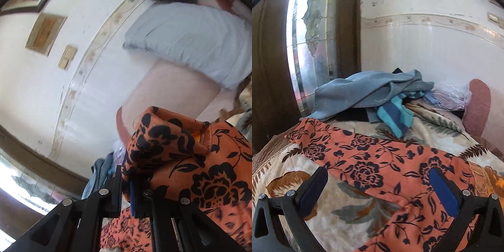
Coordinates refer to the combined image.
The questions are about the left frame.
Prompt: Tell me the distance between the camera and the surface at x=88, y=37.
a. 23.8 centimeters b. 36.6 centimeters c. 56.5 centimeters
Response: c.

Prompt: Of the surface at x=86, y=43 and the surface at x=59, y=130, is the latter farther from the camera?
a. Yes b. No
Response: a.

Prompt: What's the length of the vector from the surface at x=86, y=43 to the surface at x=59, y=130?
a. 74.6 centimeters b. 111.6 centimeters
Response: a.

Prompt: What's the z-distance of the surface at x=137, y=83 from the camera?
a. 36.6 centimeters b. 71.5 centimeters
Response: b.

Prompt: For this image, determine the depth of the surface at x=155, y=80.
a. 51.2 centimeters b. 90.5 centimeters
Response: a.

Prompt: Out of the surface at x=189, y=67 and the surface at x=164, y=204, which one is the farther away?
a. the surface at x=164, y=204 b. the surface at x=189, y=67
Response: b.

